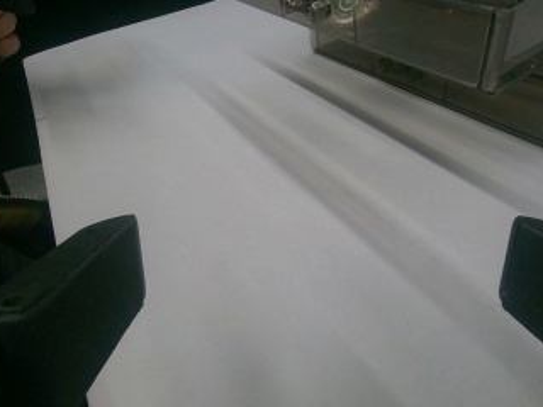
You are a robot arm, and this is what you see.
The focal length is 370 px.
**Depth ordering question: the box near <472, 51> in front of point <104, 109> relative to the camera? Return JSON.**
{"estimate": true}

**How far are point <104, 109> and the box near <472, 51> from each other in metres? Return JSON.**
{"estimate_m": 0.301}

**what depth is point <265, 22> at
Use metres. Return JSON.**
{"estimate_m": 0.452}

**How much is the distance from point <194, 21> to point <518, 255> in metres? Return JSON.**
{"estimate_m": 0.513}

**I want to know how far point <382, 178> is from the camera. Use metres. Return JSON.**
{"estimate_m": 0.211}

